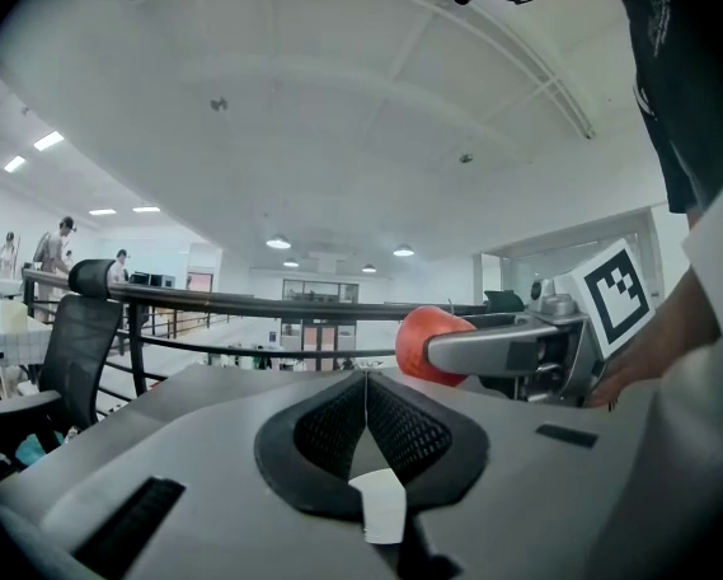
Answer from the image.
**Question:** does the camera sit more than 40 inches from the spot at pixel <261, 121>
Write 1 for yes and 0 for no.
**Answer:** 1

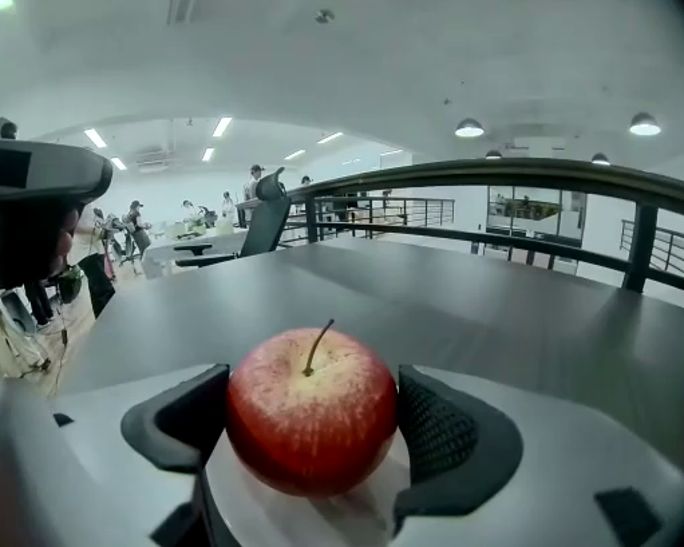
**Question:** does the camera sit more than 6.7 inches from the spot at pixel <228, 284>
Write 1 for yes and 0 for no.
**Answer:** 1

